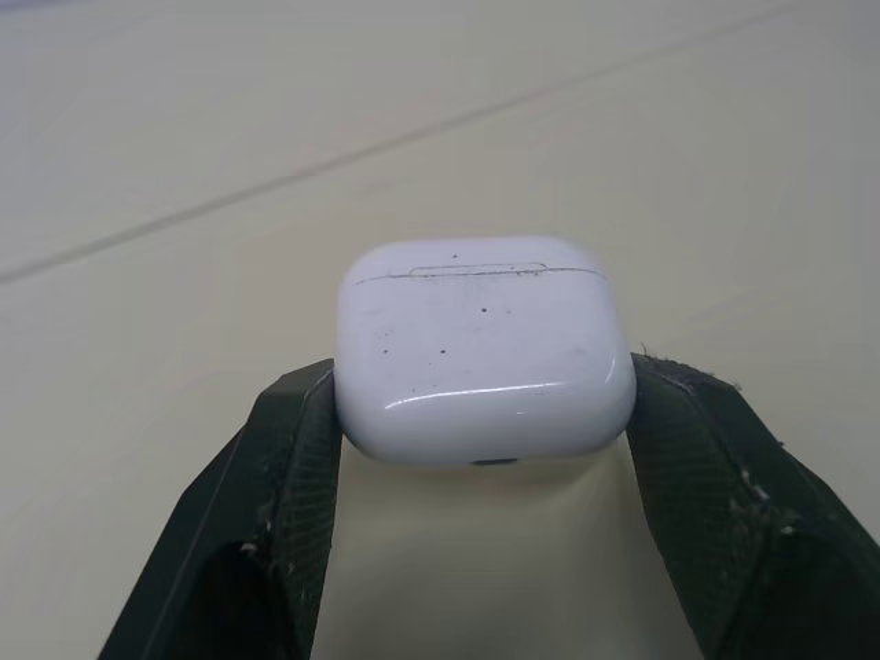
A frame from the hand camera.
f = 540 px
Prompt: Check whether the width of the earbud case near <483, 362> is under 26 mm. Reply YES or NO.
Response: NO

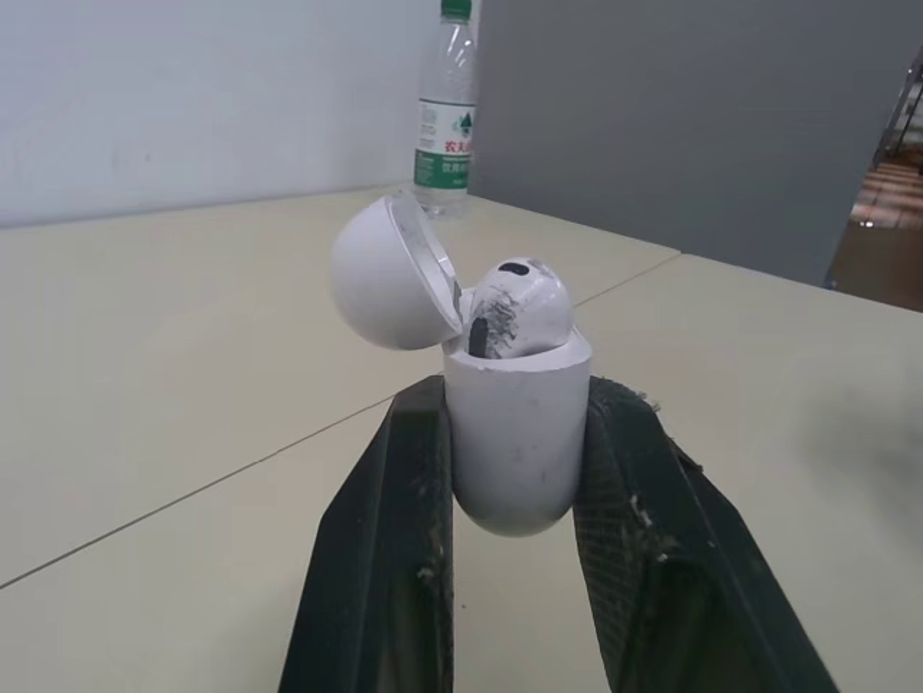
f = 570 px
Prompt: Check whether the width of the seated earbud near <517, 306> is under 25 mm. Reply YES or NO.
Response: YES

